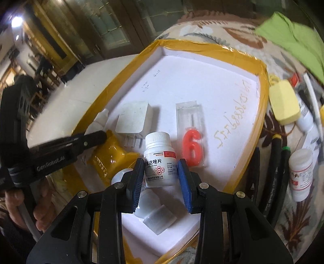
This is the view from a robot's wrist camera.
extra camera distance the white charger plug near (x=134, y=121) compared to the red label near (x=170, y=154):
1.6 inches
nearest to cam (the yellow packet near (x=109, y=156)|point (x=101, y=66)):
The yellow packet near (x=109, y=156)
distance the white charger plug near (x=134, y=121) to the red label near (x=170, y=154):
2.7 inches
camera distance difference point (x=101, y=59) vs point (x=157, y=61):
52.6 inches
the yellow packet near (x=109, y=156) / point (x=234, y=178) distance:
5.8 inches
